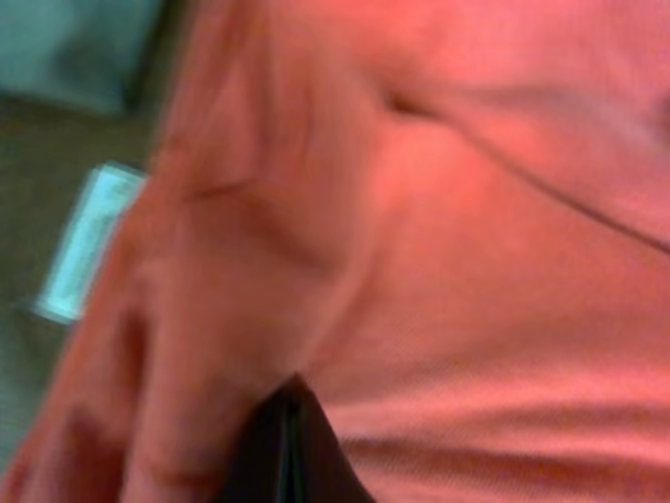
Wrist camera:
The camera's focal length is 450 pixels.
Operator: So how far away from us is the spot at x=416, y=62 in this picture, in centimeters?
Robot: 12.1 cm
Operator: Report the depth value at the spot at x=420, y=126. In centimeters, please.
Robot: 12.1 cm
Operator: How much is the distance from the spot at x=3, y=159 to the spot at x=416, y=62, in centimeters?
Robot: 10.3 cm
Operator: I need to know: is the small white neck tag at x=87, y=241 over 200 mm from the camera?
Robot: no
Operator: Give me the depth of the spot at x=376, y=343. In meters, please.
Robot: 0.111 m
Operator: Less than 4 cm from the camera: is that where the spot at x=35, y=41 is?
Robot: no
